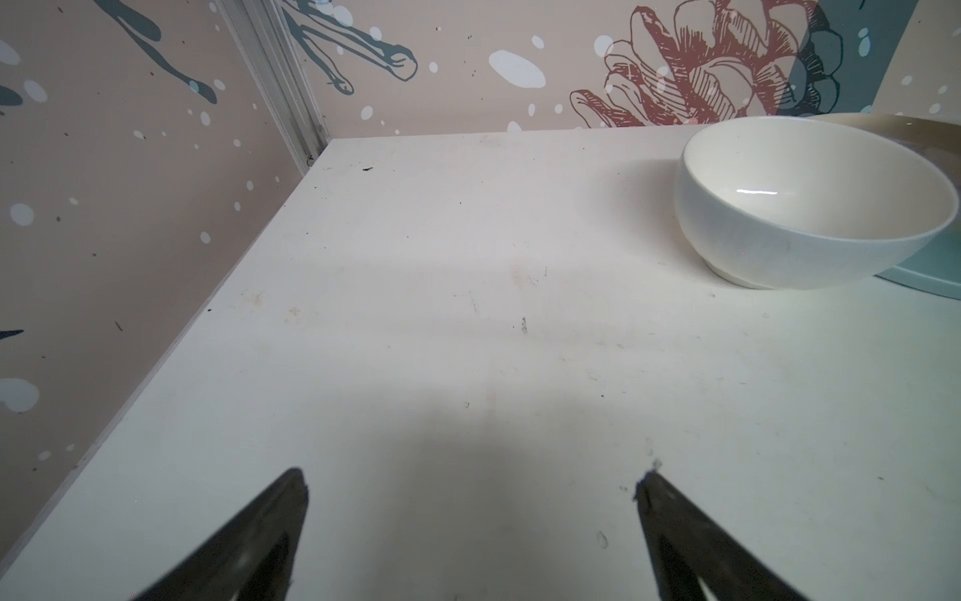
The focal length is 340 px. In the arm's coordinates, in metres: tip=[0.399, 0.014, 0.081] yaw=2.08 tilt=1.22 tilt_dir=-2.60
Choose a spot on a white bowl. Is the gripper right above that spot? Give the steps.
White bowl: at (809, 203)
Spot straight below the gripper: (489, 534)
Offset right in the picture: about 0.206 m
Offset up in the picture: about 0.154 m
Picture right, in the arm's axes = (cos(yaw), sin(yaw)) = (cos(2.08), sin(2.08)) = (-0.487, 0.873)
Picture up, in the arm's axes = (-sin(yaw), cos(yaw)) = (-0.873, -0.487)
Move = offset right * picture right + offset up * picture up = 0.206 * (-0.487, 0.873) + 0.154 * (-0.873, -0.487) = (-0.235, 0.105) m
Target = tip + move = (0.399, 0.014) + (-0.235, 0.105) = (0.164, 0.119) m
Length of the move = sqrt((-0.235)^2 + 0.105^2) = 0.257 m
Lined up (within 0.02 m)? 0.257 >= 0.02, so no
